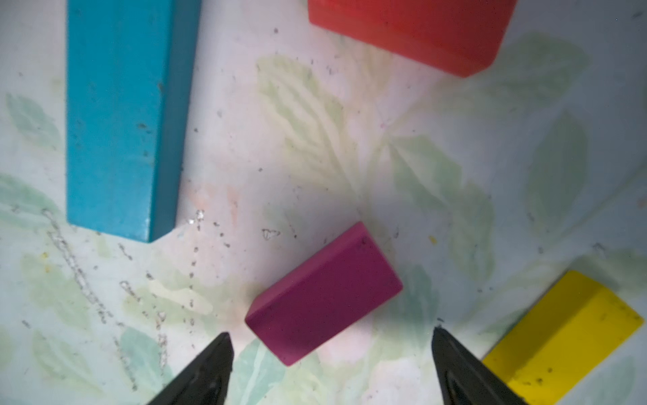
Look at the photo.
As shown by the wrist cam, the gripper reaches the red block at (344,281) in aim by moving up.
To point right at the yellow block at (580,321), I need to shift 4.3 in right and 0.1 in up.
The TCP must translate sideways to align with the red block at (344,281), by 0.3 in right.
